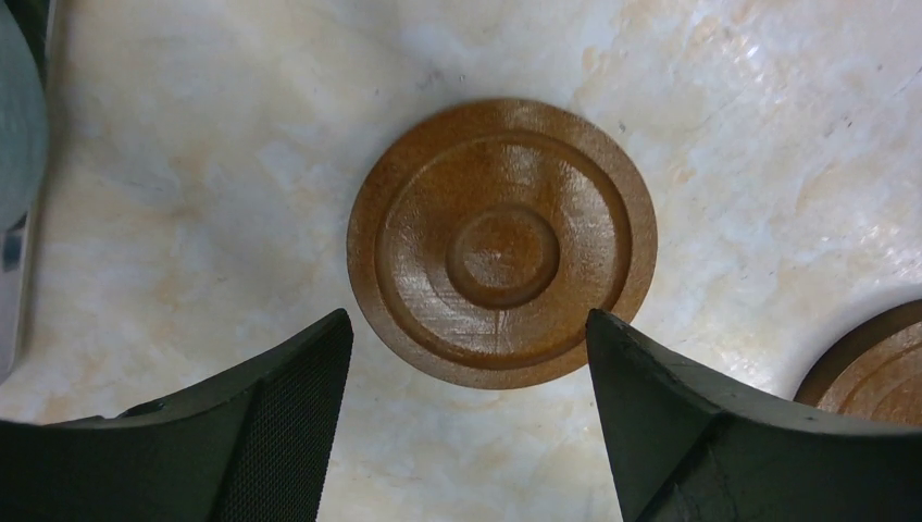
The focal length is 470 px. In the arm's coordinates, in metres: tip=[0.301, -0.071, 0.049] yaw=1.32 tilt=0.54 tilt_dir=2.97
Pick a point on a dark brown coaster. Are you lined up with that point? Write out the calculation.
Dark brown coaster: at (503, 222)
Where the gripper would land: (472, 288)
Error right in the image ≈ 0.011 m
Error up in the image ≈ 0.026 m
Image right, in the arm's axes = (cos(yaw), sin(yaw)) = (cos(1.32), sin(1.32)) = (0.248, 0.969)
Image up, in the arm's axes = (-sin(yaw), cos(yaw)) = (-0.969, 0.248)
Move = error right × image right + error up × image up = 0.011 × (0.248, 0.969) + 0.026 × (-0.969, 0.248) = (-0.022, 0.017) m
New position = tip + move = (0.301, -0.071) + (-0.022, 0.017) = (0.279, -0.054) m
Distance to move = √((-0.022)² + 0.017²) = 0.028 m
Lined up (within 0.02 m)? 0.028 ≥ 0.02, so no
